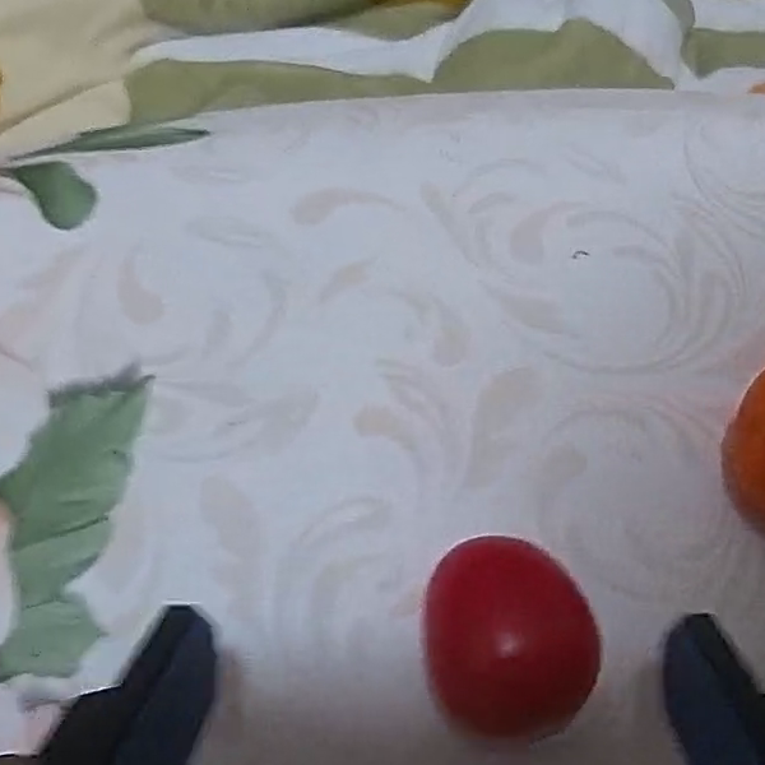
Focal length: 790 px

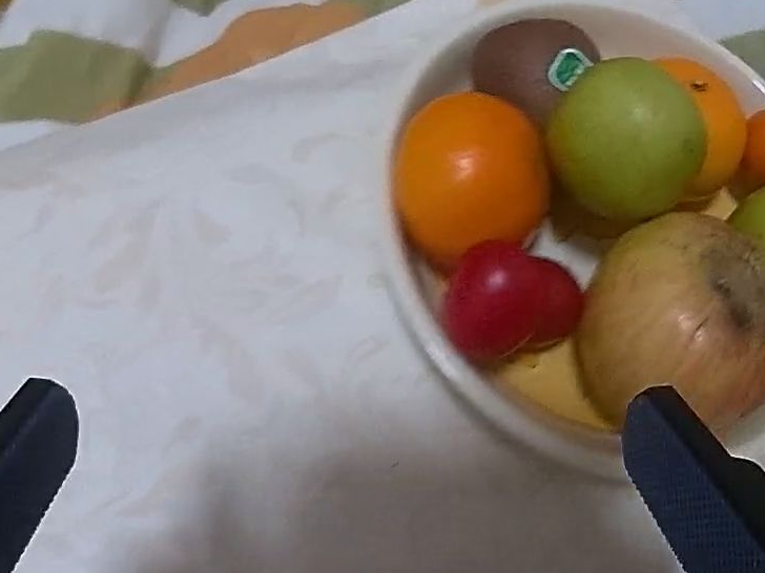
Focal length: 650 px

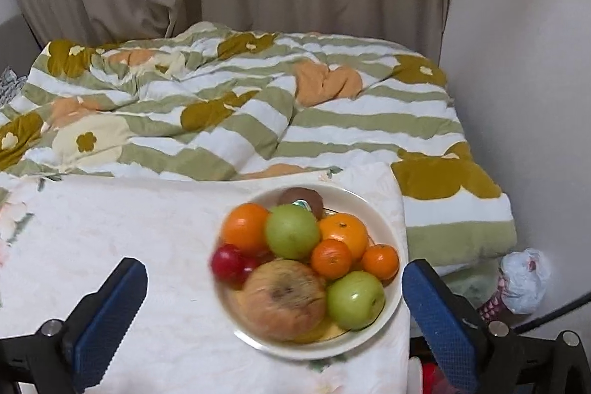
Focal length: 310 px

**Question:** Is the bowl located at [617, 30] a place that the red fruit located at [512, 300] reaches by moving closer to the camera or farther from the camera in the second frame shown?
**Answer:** farther

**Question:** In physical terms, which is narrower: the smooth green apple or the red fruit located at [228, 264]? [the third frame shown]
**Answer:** red fruit

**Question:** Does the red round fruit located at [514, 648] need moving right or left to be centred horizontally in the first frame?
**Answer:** left

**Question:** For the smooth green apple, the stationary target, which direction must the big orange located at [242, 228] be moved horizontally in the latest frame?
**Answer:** right

